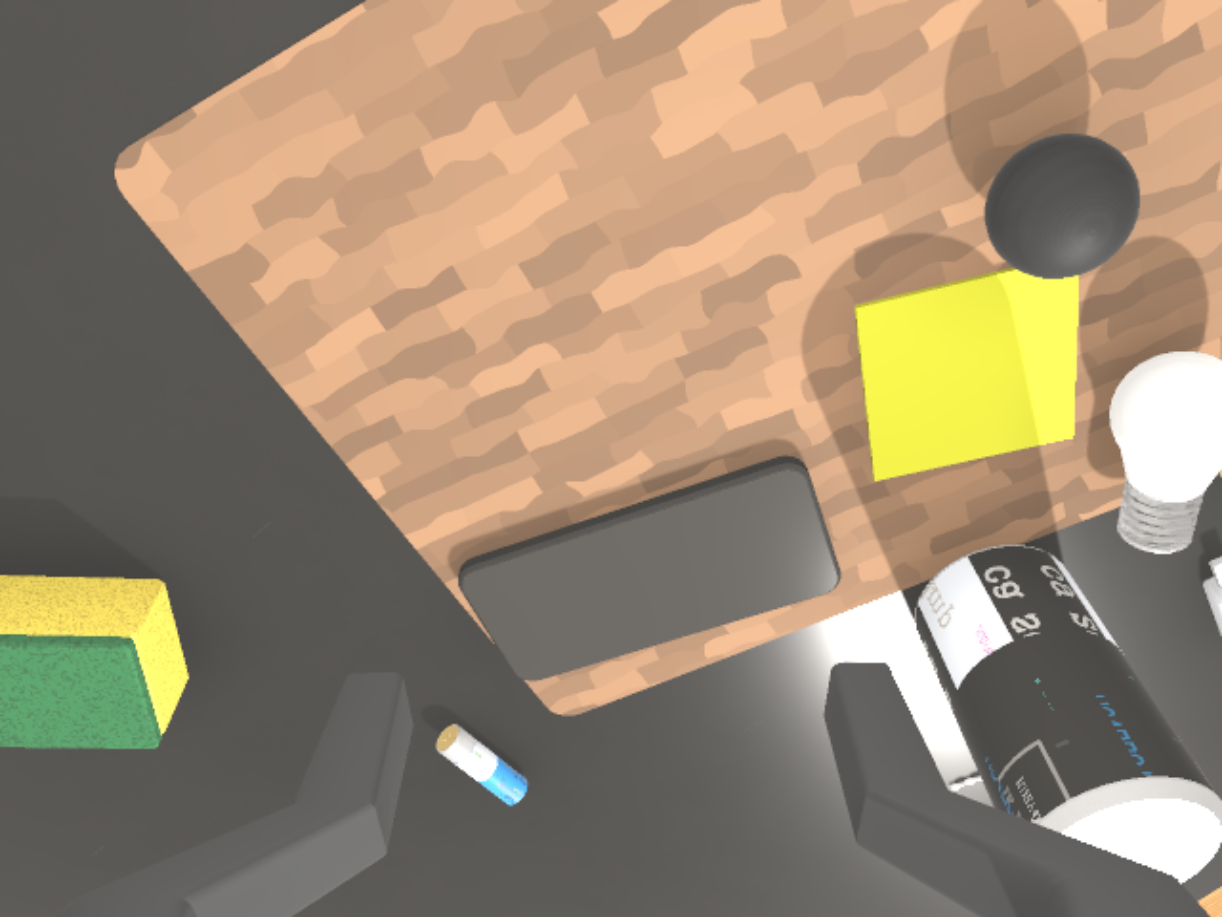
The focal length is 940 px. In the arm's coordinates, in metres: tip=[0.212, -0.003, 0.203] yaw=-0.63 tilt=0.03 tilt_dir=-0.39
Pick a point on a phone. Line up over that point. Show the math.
Phone: at (655, 570)
Going straight down, the gripper lands at: (586, 177)
Error right in the picture ~ 0.023 m
Error up in the picture ~ -0.157 m
Picture right, in the arm's axes = (cos(yaw), sin(yaw)) = (cos(-0.63), sin(-0.63)) = (0.808, -0.589)
Picture up, in the arm's axes = (-sin(yaw), cos(yaw)) = (0.589, 0.808)
Move = error right * picture right + error up * picture up = 0.023 * (0.808, -0.589) + (-0.157) * (0.589, 0.808) = (-0.074, -0.140) m
Goal = tip + move = (0.212, -0.003) + (-0.074, -0.140) = (0.138, -0.143) m
Distance to move = sqrt((-0.074)**2 + (-0.140)**2) = 0.158 m
Already lined up (within 0.02 m)? 0.158 >= 0.02, so no
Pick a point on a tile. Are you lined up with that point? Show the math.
Tile: at (969, 369)
Going straight down, the gripper lands at: (586, 177)
Error right in the picture ~ 0.136 m
Error up in the picture ~ -0.073 m
Picture right, in the arm's axes = (cos(yaw), sin(yaw)) = (cos(-0.63), sin(-0.63)) = (0.808, -0.589)
Picture up, in the arm's axes = (-sin(yaw), cos(yaw)) = (0.589, 0.808)
Move = error right * picture right + error up * picture up = 0.136 * (0.808, -0.589) + (-0.073) * (0.589, 0.808) = (0.067, -0.139) m
Goal = tip + move = (0.212, -0.003) + (0.067, -0.139) = (0.279, -0.142) m
Distance to move = sqrt(0.067**2 + (-0.139)**2) = 0.154 m
Lined up (within 0.02 m)? 0.154 >= 0.02, so no
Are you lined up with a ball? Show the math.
Ball: at (1062, 207)
Going straight down, the gripper lands at: (586, 177)
Error right in the picture ~ 0.135 m
Error up in the picture ~ 0.000 m
Picture right, in the arm's axes = (cos(yaw), sin(yaw)) = (cos(-0.63), sin(-0.63)) = (0.808, -0.589)
Picture up, in the arm's axes = (-sin(yaw), cos(yaw)) = (0.589, 0.808)
Move = error right * picture right + error up * picture up = 0.135 * (0.808, -0.589) + 0.000 * (0.589, 0.808) = (0.109, -0.080) m
Goal = tip + move = (0.212, -0.003) + (0.109, -0.080) = (0.321, -0.083) m
Distance to move = sqrt(0.109**2 + (-0.080)**2) = 0.135 m
Lined up (within 0.02 m)? 0.135 >= 0.02, so no
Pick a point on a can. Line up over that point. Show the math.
Can: at (1062, 713)
Going straight down, the gripper lands at: (586, 177)
Error right in the picture ~ 0.153 m
Error up in the picture ~ -0.158 m
Picture right, in the arm's axes = (cos(yaw), sin(yaw)) = (cos(-0.63), sin(-0.63)) = (0.808, -0.589)
Picture up, in the arm's axes = (-sin(yaw), cos(yaw)) = (0.589, 0.808)
Move = error right * picture right + error up * picture up = 0.153 * (0.808, -0.589) + (-0.158) * (0.589, 0.808) = (0.031, -0.218) m
Goal = tip + move = (0.212, -0.003) + (0.031, -0.218) = (0.243, -0.221) m
Distance to move = sqrt(0.031**2 + (-0.218)**2) = 0.220 m
Already lined up (within 0.02 m)? 0.220 >= 0.02, so no
